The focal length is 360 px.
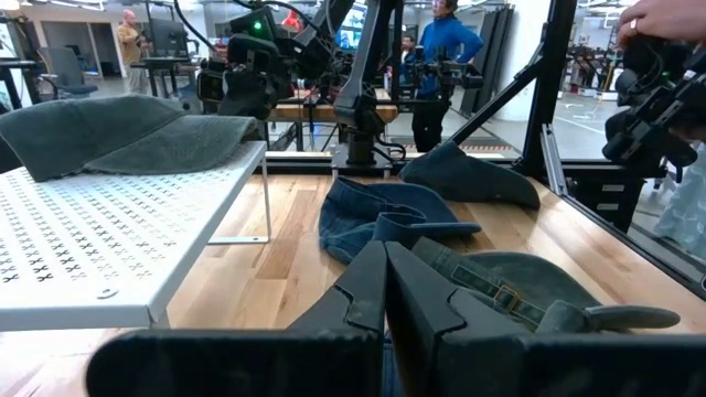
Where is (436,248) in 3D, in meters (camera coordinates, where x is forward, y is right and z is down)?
(0.415, 0.094, 0.055)

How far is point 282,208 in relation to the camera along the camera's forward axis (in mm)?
610

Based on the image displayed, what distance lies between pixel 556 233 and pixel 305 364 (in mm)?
608

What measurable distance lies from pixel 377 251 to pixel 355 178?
0.654m

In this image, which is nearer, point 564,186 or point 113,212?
point 113,212

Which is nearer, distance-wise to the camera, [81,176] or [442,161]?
[81,176]

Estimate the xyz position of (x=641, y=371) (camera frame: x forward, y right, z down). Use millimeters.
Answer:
(35, 28, 17)

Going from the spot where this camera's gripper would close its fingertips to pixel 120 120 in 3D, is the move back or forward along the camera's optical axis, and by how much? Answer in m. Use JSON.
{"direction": "forward", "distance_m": 0.183}

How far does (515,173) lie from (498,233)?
161 mm

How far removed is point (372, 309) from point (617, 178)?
103.1cm

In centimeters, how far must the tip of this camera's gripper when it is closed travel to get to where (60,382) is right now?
32.7

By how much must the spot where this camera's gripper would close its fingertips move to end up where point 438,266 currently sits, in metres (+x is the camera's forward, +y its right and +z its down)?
(0.295, 0.084, 0.055)

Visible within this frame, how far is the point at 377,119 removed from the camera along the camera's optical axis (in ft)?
2.413

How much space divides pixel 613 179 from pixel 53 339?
42.56 inches

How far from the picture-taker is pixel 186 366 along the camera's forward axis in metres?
0.035

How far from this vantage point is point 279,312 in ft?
1.188

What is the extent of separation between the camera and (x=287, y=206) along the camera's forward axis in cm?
61.6

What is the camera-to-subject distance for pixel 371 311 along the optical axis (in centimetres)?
6.4

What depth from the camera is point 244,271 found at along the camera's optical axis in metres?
0.431

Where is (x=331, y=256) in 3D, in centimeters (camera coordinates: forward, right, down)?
(47.4, -3.2, 7.3)

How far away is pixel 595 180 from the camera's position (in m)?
0.873

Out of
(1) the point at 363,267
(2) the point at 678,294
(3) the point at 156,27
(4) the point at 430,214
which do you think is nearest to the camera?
(1) the point at 363,267

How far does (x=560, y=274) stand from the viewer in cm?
40.5

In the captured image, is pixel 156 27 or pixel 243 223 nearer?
pixel 243 223

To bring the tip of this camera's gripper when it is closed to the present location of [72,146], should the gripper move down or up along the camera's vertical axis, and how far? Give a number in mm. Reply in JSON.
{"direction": "up", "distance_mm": 62}

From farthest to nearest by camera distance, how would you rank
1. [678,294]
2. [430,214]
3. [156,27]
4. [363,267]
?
[156,27], [430,214], [678,294], [363,267]
